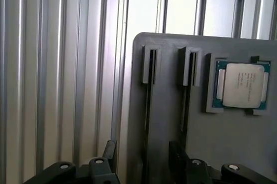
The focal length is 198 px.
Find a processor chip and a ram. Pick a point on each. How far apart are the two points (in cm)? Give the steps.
Processor chip: at (242, 85), depth ≈ 18.6 cm
Ram: at (148, 118), depth ≈ 19.8 cm
Difference in the image plane ≈ 9.4 cm
Depth difference = 19.8 - 18.6 = 1.2 cm
Straight-line distance = sqrt(difference in the image plane^2 + depth difference^2) = sqrt(9.4^2 + 1.2^2) = 9.5 cm
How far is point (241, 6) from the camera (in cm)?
20.3
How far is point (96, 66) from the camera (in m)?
0.203
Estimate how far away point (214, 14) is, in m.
0.200
